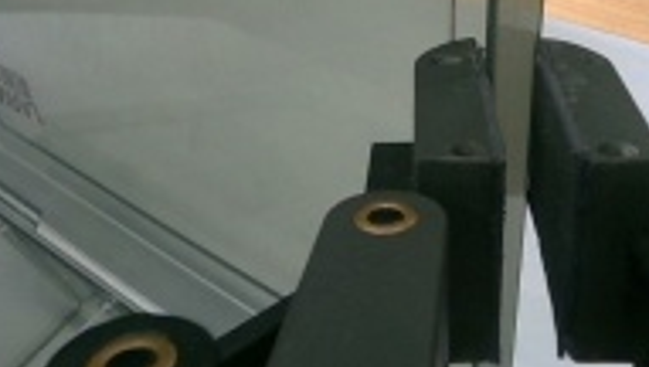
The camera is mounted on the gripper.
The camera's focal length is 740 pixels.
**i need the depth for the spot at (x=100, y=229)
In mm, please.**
Looks like 229 millimeters.

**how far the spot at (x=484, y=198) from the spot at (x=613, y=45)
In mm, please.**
Looks like 213 millimeters.

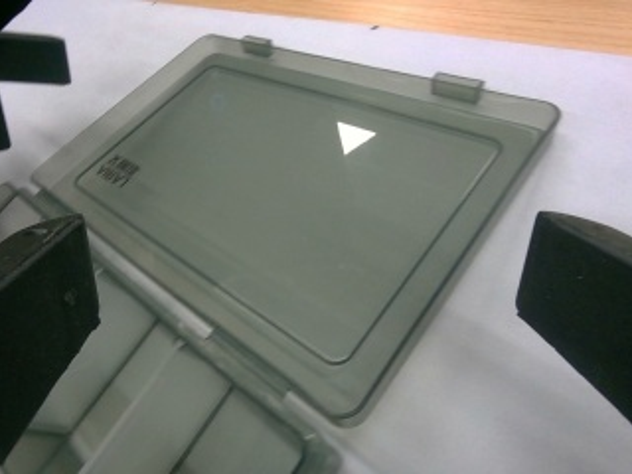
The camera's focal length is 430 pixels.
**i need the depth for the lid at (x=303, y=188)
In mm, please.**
Looks like 192 millimeters.

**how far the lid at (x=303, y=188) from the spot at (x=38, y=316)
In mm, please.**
Looks like 142 millimeters.

